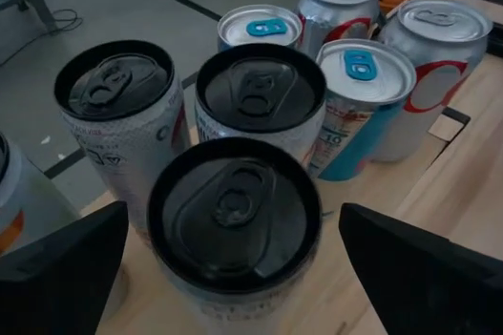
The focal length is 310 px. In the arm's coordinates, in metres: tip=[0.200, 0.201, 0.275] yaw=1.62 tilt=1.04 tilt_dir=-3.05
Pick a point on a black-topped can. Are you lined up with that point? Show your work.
Black-topped can: at (233, 216)
Where the gripper would land if lowered vertically: (242, 220)
Error right in the image ≈ -0.002 m
Error up in the image ≈ -0.006 m
Image right, in the arm's axes = (cos(yaw), sin(yaw)) = (cos(1.62), sin(1.62)) = (-0.049, 0.999)
Image up, in the arm's axes = (-sin(yaw), cos(yaw)) = (-0.999, -0.049)
Move = error right × image right + error up × image up = -0.002 × (-0.049, 0.999) + (-0.006) × (-0.999, -0.049) = (0.006, -0.002) m
New position = tip + move = (0.200, 0.201) + (0.006, -0.002) = (0.206, 0.199) m
Distance to move = √(0.006² + (-0.002)²) = 0.006 m
Lined up (within 0.02 m)? 0.006 < 0.02, so yes
